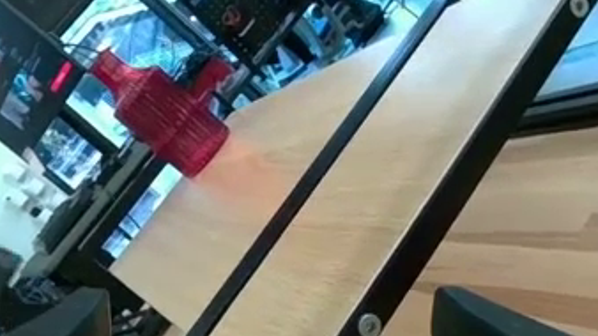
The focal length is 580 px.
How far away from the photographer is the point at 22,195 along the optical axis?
10.440 feet

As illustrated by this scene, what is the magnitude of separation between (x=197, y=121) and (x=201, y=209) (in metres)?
0.123

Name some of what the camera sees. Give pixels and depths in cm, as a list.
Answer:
- wood-topped shelf [388, 160]: 22.2 cm

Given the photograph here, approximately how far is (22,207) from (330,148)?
3.426 meters

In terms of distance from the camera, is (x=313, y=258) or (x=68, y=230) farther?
(x=68, y=230)

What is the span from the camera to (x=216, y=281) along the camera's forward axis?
271 mm

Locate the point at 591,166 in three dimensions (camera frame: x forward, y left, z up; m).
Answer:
(0.375, -0.175, -0.001)

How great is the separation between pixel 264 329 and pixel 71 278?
38.95 inches

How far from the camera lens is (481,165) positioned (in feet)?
0.617

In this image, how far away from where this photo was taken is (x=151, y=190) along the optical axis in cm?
129.1

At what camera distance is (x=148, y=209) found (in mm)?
1277

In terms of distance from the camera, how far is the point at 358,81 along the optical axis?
32.4 cm

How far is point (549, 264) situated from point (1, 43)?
4.174 feet

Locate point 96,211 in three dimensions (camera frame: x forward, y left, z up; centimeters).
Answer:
(116.6, 42.9, -9.1)

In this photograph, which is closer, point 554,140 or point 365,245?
point 365,245

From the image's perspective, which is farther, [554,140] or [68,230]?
[68,230]

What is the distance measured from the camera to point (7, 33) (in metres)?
1.219

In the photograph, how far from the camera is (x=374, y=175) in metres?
0.221
